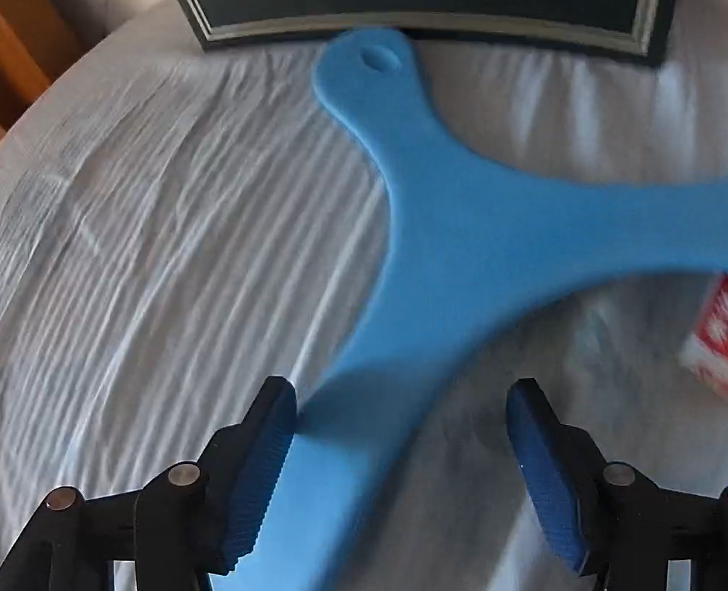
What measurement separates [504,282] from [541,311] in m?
0.016

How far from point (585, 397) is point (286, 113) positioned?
180 millimetres

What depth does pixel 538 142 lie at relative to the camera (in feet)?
0.527

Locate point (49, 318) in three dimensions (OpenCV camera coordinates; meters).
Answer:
(-0.163, 0.014, 0.188)

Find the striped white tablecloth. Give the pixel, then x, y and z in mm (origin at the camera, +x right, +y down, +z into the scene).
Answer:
(121, 225), at (-123, -33, 200)

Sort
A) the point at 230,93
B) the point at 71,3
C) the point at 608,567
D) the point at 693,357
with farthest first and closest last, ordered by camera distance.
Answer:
1. the point at 71,3
2. the point at 230,93
3. the point at 693,357
4. the point at 608,567

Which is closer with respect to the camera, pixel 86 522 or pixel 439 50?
pixel 86 522

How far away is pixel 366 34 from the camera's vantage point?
0.653 feet

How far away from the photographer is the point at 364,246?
0.159 meters

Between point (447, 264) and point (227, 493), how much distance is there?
88mm

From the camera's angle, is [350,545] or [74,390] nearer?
[350,545]

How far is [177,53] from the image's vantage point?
270 mm

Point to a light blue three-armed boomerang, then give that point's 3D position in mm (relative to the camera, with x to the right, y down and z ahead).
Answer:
[483, 225], at (37, -21, 133)

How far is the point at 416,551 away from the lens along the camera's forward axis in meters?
0.107

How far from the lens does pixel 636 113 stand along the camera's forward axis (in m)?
0.157

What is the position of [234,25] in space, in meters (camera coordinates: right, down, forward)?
(-0.082, -0.162, 0.228)

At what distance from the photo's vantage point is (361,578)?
10.8 centimetres

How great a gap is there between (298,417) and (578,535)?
0.083m

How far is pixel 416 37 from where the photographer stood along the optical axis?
0.200 metres
